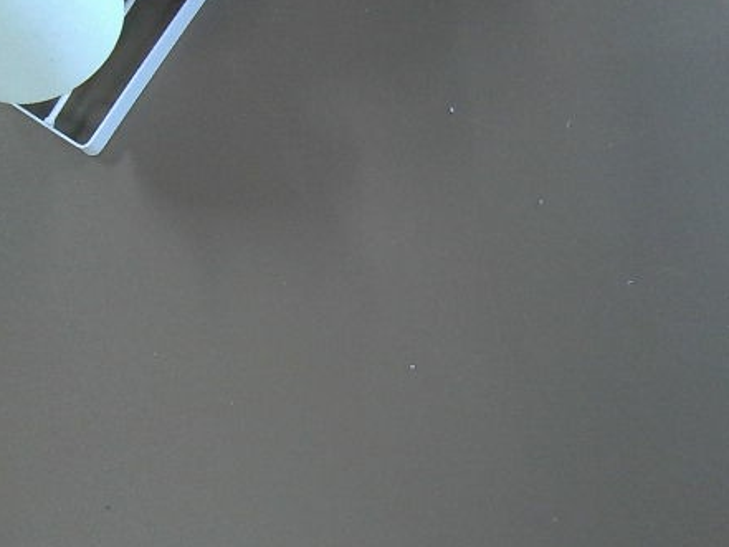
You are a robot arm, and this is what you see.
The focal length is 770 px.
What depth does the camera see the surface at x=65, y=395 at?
roughly 38.5 cm
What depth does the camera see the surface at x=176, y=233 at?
roughly 39.5 cm
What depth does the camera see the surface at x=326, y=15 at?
roughly 40.9 cm
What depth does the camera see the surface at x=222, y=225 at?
roughly 39.5 cm
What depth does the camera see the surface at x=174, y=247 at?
roughly 39.4 cm
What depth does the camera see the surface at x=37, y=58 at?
roughly 29.8 cm
